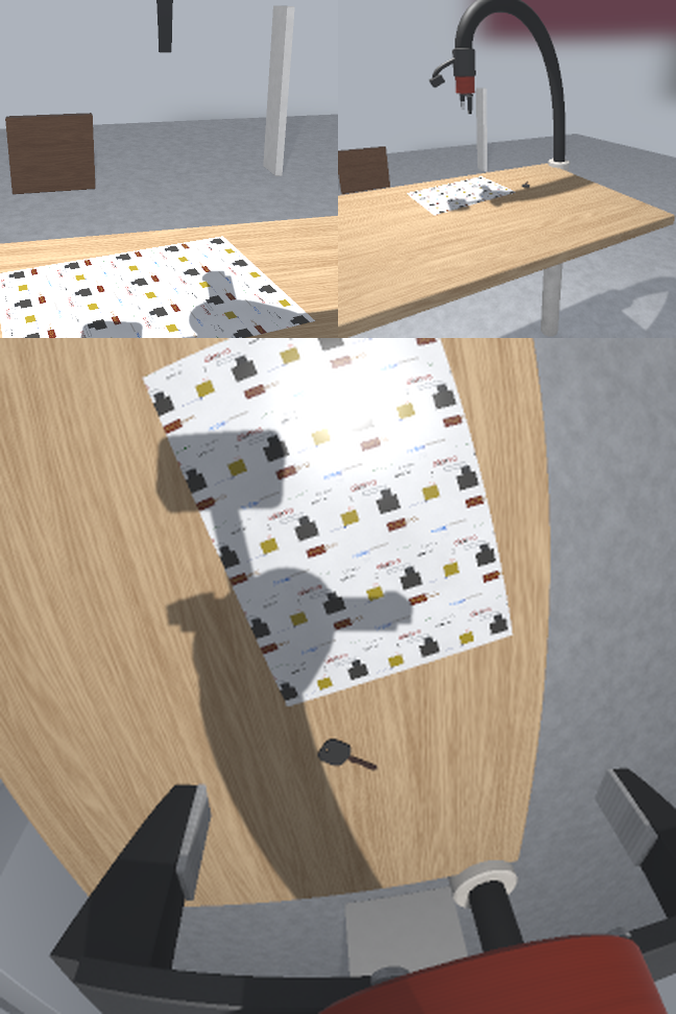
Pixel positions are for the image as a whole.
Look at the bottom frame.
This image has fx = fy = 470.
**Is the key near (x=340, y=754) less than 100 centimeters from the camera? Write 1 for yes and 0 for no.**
1

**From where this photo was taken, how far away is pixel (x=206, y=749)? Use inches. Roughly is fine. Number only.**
17

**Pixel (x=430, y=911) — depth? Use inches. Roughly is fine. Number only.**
77

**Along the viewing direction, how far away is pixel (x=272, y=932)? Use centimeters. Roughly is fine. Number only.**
220

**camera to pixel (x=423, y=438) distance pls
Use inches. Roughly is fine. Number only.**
12

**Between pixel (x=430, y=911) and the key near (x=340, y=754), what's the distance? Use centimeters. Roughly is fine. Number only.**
188

